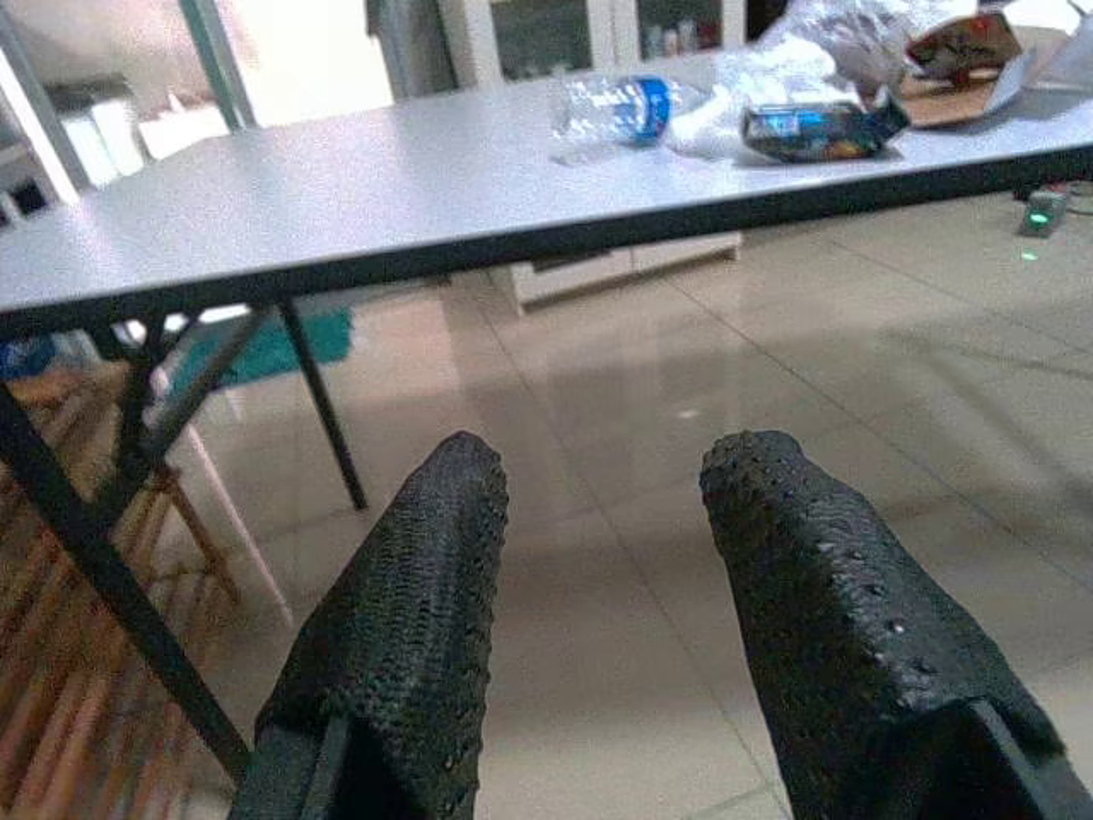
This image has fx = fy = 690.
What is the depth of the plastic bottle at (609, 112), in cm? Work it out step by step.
Physical span: about 11.9 cm
Opposite edges: (554, 125), (702, 92)
Apparent span = sqrt((702 - 554)^2 + (125 - 92)^2) = 152 px
Distance from the camera = focal length * physical span / apparent span = 690 * 11.9 / 152 = 54.0 cm
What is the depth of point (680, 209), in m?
0.42
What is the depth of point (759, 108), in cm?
45.0
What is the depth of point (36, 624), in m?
0.70
